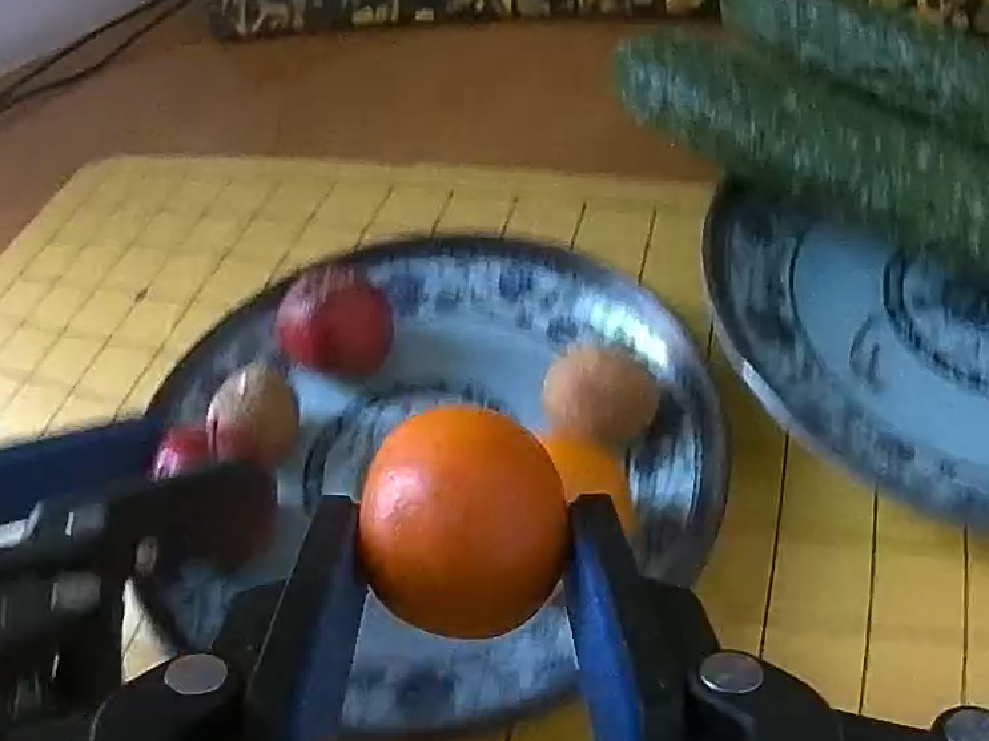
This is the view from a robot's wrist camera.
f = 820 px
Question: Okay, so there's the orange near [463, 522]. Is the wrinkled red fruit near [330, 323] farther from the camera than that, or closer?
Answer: farther

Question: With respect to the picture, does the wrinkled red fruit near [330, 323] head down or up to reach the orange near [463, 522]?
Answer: down

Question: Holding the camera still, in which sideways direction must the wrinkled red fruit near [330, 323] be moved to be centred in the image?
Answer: right

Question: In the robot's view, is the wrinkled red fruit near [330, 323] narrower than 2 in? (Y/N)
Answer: Y

